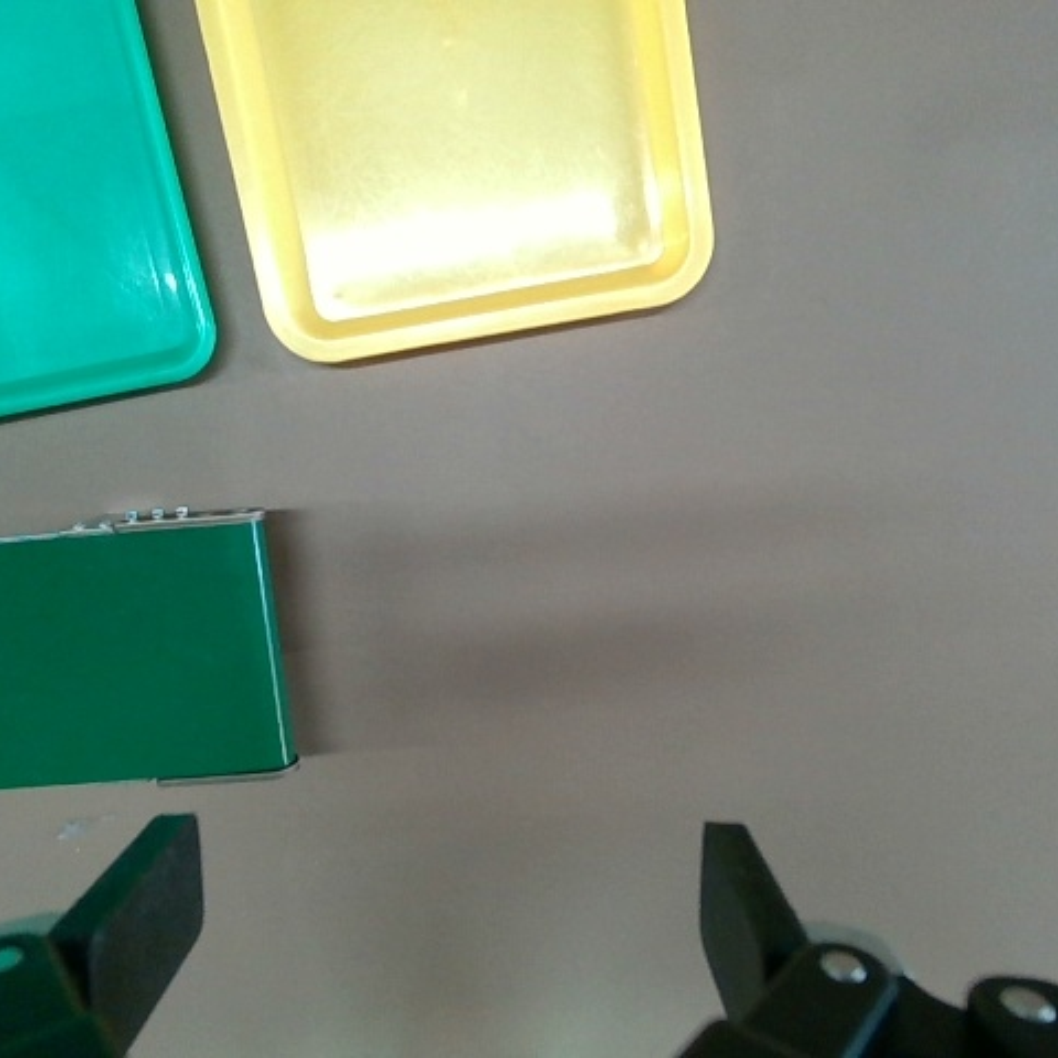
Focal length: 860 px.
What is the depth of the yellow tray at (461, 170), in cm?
48.7
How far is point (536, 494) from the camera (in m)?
0.540
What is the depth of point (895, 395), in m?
0.528
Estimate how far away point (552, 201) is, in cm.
50.6
